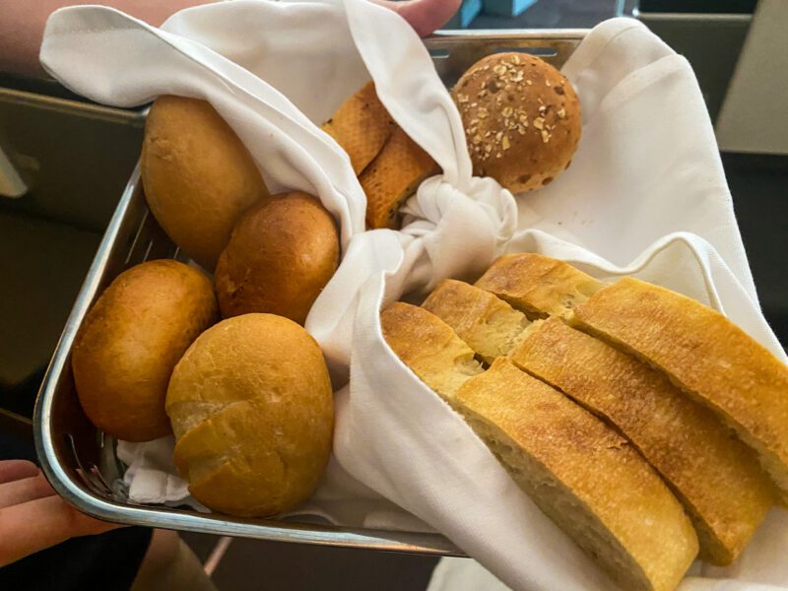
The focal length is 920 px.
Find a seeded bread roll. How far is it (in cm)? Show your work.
Location: (518, 119)
Opposite edges: (492, 55), (545, 184)
Size in the image = sqrt((545 - 492)^2 + (184 - 55)^2) = 139 px
True size: about 6.7 cm
Depth = focal length * true size / size in the image = 920 * 6.7 / 139 = 44.3 cm
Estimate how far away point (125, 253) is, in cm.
41.5
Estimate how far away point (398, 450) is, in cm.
33.6
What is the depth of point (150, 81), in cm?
40.2
